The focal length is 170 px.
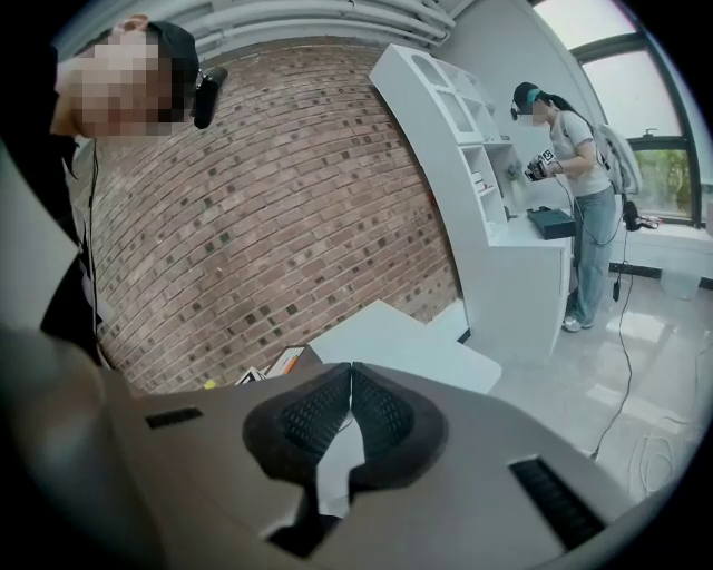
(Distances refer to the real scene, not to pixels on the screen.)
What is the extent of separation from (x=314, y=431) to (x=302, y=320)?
71.8 centimetres

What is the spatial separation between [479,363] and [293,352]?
0.554m

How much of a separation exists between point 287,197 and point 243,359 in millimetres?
755

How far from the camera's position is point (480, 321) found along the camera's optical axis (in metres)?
0.978

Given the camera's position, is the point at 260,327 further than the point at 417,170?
No

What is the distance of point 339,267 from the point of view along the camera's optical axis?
30.33 inches

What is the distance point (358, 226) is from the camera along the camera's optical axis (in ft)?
2.544

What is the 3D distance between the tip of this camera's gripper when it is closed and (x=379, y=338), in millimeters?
478

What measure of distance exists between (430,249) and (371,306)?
512 mm

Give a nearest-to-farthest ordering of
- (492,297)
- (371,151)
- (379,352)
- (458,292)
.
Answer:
(379,352) → (371,151) → (492,297) → (458,292)

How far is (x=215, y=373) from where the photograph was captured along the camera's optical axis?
615 mm

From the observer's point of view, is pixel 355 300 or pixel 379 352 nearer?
pixel 379 352

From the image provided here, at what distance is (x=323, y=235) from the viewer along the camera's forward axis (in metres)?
0.726

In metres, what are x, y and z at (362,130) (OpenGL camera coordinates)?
(0.040, 0.787, -0.712)

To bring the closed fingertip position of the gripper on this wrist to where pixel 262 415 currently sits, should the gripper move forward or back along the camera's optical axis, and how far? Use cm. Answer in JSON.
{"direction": "back", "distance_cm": 6.3}

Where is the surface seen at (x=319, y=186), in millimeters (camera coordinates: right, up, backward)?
(-159, 421, -687)

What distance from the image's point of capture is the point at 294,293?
71.4cm

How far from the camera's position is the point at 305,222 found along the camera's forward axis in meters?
0.691

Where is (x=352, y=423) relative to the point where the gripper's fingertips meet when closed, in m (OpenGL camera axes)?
(0.002, -0.270, -0.210)

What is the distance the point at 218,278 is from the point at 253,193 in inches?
15.15

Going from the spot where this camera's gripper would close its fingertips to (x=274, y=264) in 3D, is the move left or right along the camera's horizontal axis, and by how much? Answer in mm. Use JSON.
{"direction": "left", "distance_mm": 329}

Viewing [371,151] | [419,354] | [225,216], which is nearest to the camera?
[419,354]

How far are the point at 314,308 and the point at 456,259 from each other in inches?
33.85

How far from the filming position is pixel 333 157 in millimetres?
687

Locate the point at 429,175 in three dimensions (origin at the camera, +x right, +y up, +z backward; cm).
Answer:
(40.0, 56.8, -77.9)

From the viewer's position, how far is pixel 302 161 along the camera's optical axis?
2.115 feet
